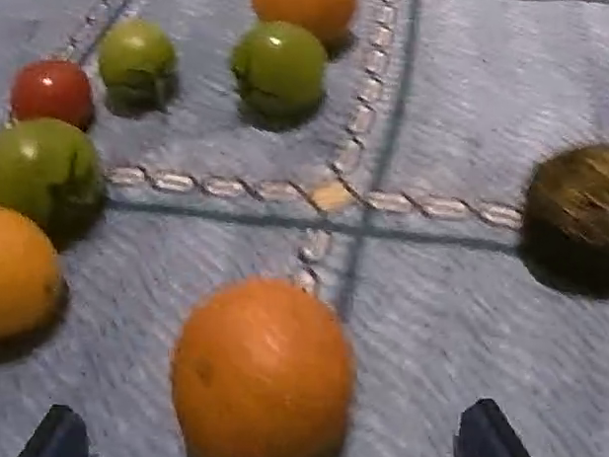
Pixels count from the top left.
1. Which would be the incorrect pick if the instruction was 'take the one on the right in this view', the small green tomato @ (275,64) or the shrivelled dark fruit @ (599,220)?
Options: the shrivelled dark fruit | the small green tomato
the small green tomato
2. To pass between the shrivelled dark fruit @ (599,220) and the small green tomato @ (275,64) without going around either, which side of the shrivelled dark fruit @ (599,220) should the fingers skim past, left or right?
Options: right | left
left
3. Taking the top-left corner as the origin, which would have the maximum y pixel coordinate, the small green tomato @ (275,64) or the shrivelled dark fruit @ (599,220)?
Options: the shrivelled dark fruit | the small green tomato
the shrivelled dark fruit
